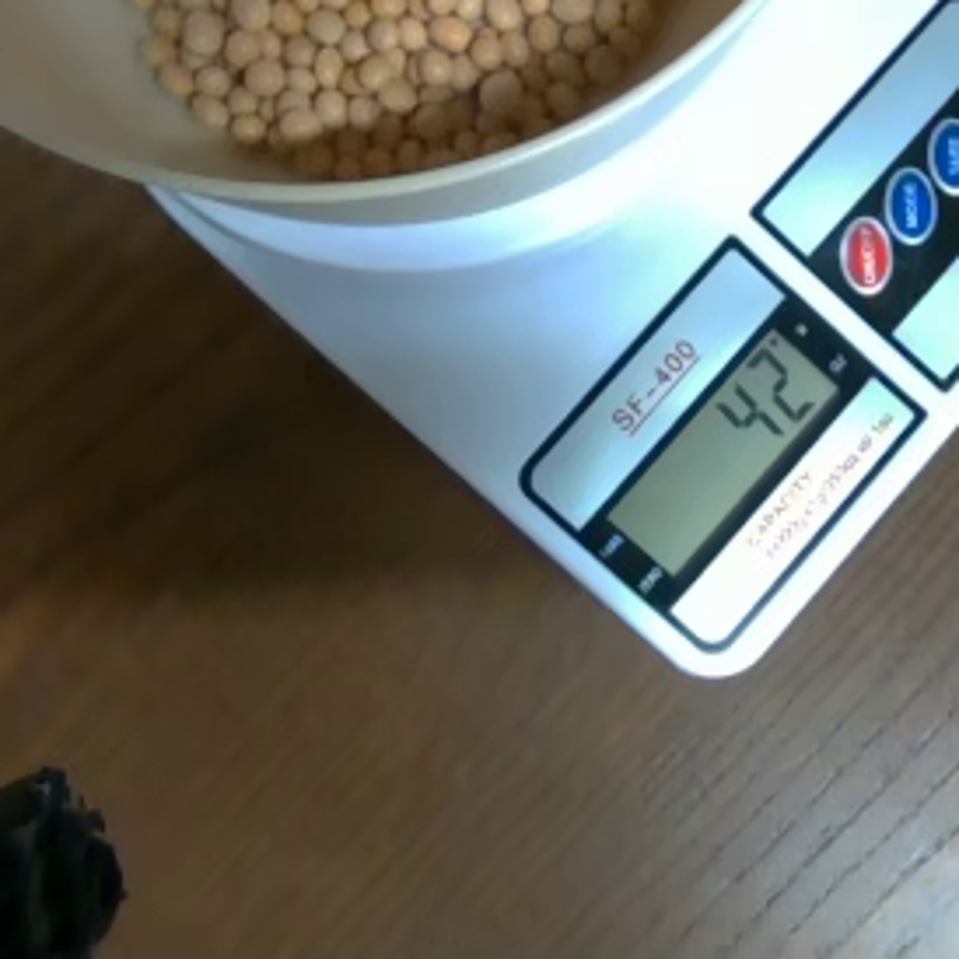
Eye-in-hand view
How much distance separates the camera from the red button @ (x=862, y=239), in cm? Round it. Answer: 24
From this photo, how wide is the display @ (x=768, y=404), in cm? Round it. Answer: 2
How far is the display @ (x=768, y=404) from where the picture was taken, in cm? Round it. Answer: 24
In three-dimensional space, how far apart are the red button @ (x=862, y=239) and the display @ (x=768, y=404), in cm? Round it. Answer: 4
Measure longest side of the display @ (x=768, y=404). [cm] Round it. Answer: 5
